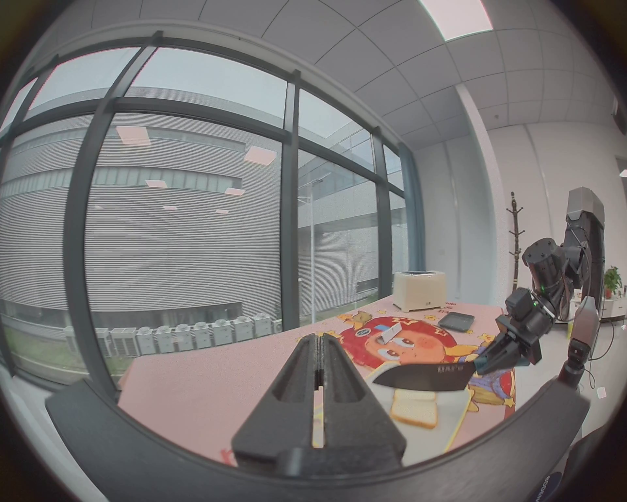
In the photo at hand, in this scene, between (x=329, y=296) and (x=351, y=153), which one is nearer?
(x=329, y=296)

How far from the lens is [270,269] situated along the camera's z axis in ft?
4.203

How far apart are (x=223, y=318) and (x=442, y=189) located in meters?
3.362

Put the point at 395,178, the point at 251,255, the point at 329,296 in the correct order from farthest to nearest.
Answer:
the point at 395,178 → the point at 329,296 → the point at 251,255

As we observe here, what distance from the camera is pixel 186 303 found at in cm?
92.1

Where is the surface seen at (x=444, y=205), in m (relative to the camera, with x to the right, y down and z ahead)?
(2.148, -0.706, 2.289)

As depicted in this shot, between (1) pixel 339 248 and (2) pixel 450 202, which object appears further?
(2) pixel 450 202

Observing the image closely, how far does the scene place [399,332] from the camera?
1.540ft

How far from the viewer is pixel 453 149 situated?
6.723ft

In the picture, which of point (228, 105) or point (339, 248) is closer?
point (228, 105)

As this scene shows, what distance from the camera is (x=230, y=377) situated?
10.89 inches

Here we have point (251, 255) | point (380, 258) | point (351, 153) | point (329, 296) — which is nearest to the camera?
point (251, 255)

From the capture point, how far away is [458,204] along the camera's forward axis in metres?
2.112

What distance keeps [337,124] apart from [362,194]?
36.10 inches

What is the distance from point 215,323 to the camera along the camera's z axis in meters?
1.022

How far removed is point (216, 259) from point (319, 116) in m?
1.779

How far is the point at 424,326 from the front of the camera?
48.0cm

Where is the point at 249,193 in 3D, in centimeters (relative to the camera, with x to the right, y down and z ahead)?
(-46.3, -41.3, 118.2)

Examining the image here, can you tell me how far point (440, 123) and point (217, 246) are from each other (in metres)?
3.190

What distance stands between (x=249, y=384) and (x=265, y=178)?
1.306 m

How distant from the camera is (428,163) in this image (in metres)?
2.436

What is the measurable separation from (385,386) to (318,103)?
7.728 feet

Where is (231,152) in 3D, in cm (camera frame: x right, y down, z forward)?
(-59.2, -71.2, 108.1)
